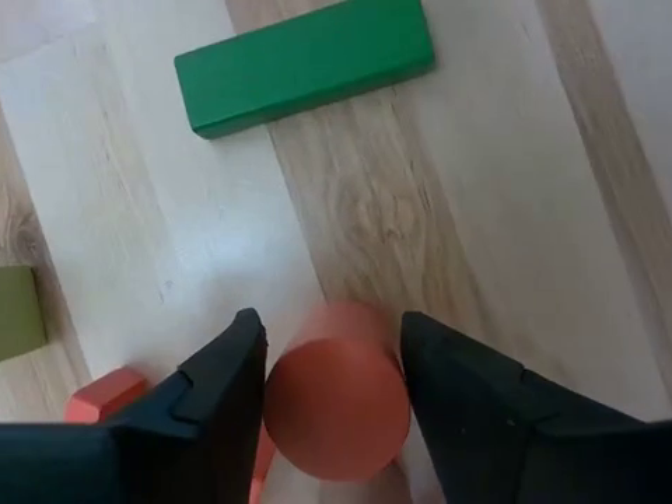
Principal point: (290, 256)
Please determine the vector pointing from the gripper's fingertips to the green bar, with components in metres along the camera axes (x right, y up, z forward).
(-0.006, 0.075, 0.023)
Estimate the camera-relative 3D coordinates of the upright red cylinder. Units: metres. Axes: x right, y up, z forward.
(0.009, -0.028, 0.089)
